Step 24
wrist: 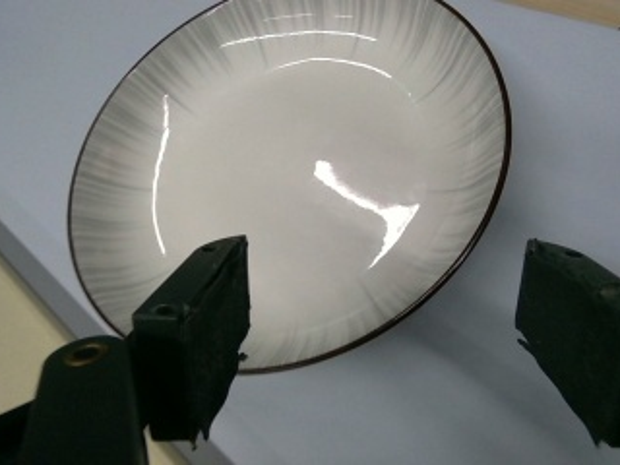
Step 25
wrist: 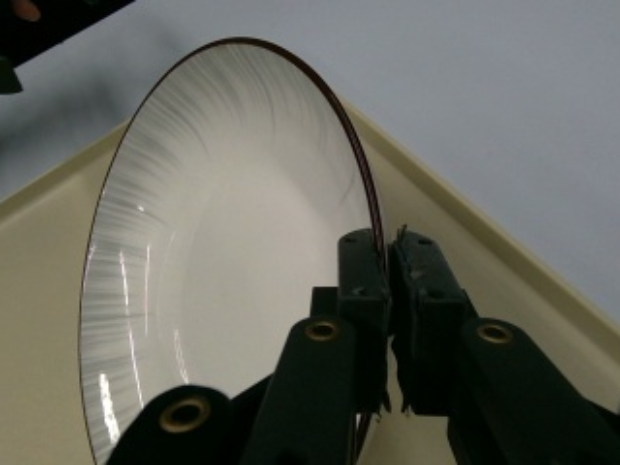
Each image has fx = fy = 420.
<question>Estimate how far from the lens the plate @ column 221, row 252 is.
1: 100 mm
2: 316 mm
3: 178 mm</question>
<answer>3</answer>
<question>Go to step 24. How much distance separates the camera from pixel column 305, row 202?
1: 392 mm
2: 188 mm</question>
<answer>2</answer>
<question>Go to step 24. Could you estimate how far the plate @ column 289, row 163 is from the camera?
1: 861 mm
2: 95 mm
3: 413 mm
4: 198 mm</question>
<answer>4</answer>
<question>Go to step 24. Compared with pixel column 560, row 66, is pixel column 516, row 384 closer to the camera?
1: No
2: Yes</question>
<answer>2</answer>
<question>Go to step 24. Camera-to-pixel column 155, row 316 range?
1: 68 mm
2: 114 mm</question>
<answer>1</answer>
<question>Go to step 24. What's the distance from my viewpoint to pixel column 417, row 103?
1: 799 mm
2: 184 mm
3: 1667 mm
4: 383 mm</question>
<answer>2</answer>
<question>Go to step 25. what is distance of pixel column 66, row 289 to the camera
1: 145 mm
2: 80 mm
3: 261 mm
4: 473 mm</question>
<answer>3</answer>
